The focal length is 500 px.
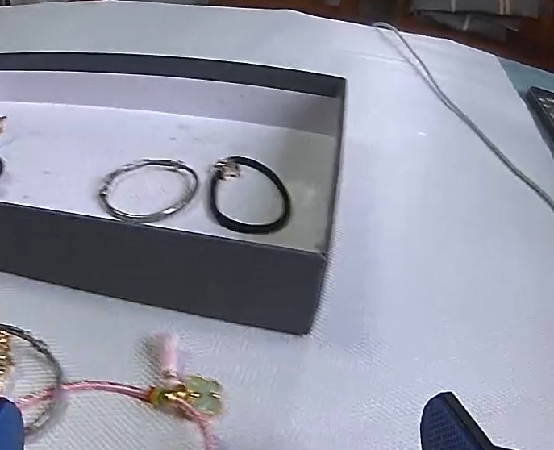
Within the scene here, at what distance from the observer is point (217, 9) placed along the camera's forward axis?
1.851 feet

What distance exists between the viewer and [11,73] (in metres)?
0.314

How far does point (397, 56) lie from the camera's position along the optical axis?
46.8 centimetres

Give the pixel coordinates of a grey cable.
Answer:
(535, 186)

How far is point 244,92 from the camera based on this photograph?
0.996 feet

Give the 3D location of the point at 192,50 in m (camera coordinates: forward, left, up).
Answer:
(0.433, 0.074, 0.162)

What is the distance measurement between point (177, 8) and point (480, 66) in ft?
1.179

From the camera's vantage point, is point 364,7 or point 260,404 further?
point 364,7

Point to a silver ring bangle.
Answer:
[149,192]

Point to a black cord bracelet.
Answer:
(250, 204)

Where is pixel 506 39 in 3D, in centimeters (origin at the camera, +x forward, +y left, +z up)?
(99.5, -53.0, 42.6)

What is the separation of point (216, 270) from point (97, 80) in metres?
0.207

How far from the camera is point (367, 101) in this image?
0.367 meters

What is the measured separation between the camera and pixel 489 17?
978 millimetres

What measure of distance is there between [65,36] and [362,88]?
31.1 centimetres

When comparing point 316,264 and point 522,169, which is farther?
point 522,169

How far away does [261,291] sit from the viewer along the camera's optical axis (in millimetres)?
173

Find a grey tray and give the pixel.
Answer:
[79, 246]

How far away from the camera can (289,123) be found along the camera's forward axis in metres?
0.310

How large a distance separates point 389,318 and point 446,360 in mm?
29

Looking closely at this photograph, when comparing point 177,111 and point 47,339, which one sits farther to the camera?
point 177,111
